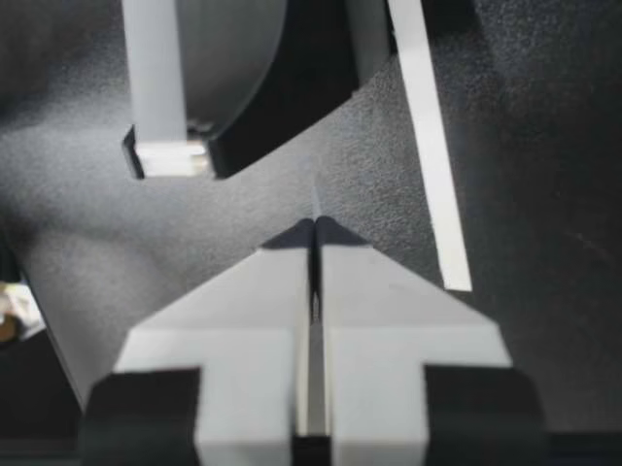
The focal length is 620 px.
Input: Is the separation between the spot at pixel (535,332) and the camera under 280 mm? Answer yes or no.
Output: Yes
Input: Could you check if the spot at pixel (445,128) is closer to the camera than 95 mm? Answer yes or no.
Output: No
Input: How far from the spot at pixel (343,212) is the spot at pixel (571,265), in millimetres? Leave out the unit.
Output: 75
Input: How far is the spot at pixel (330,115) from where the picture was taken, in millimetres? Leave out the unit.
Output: 197
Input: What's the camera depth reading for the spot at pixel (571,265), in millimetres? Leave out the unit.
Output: 166
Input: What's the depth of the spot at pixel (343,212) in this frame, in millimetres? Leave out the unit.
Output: 210
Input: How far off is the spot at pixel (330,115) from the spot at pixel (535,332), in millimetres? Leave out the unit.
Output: 91
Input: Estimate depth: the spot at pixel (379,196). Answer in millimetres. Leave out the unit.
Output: 197
